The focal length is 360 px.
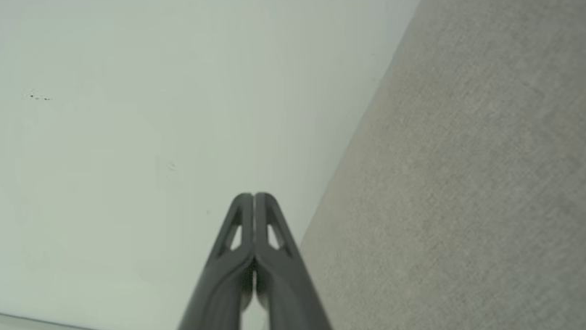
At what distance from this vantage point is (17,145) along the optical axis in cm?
63.0

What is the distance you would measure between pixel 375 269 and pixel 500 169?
0.442ft

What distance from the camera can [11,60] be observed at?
0.55 m

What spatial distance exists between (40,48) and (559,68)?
0.67m

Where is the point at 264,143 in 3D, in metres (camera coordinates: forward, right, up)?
(0.670, -0.056, 0.041)

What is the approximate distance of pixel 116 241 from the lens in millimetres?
786

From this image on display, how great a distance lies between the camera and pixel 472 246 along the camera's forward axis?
0.685 feet

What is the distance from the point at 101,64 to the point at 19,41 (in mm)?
134

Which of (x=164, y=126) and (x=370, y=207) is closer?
(x=370, y=207)

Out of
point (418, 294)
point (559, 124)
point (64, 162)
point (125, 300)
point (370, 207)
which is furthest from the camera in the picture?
point (125, 300)

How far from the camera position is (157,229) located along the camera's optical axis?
0.77m

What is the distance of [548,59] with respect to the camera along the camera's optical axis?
19.4 cm

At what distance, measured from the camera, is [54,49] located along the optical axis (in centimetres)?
54.6

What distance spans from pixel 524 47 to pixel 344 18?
383mm

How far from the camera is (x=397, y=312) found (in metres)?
0.26

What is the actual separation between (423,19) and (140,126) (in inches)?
19.76

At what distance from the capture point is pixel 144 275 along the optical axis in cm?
84.6

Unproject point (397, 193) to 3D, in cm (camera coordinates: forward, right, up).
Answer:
(30.0, 8.4, -2.3)

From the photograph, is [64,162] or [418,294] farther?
[64,162]

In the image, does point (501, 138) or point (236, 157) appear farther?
point (236, 157)

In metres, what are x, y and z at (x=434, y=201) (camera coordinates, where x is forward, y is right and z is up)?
(0.251, 0.095, -0.025)

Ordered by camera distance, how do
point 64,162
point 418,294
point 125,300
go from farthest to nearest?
point 125,300 > point 64,162 > point 418,294

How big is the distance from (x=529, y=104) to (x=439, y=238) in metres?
0.09
